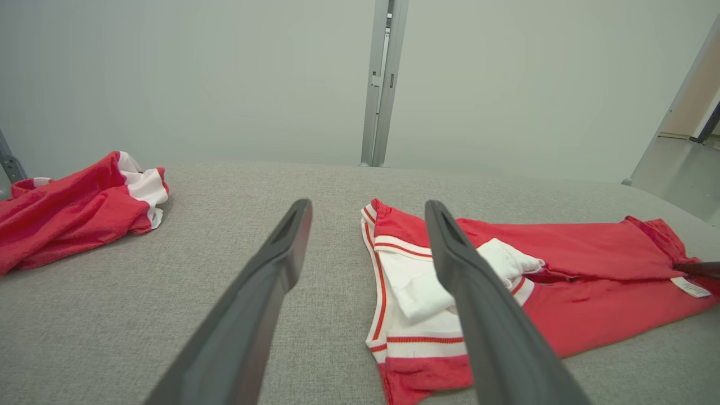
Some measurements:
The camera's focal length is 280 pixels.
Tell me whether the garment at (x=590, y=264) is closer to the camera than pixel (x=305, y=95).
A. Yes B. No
A

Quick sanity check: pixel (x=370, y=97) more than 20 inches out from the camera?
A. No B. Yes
B

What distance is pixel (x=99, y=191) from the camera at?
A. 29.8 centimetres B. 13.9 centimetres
A

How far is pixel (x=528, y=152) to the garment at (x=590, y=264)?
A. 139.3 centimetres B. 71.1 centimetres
B

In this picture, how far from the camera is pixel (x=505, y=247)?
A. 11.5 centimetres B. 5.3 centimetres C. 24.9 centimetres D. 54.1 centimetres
C

